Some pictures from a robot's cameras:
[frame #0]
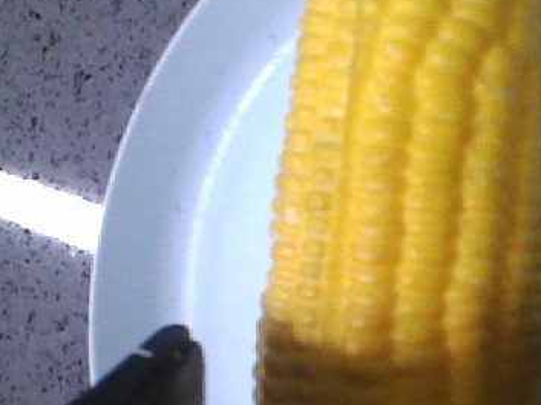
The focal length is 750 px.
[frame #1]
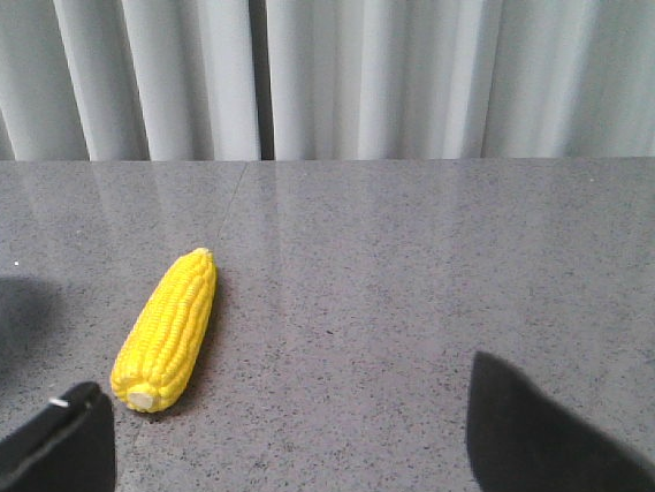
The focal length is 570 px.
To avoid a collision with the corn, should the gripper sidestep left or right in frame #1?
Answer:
right
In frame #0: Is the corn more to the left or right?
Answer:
right
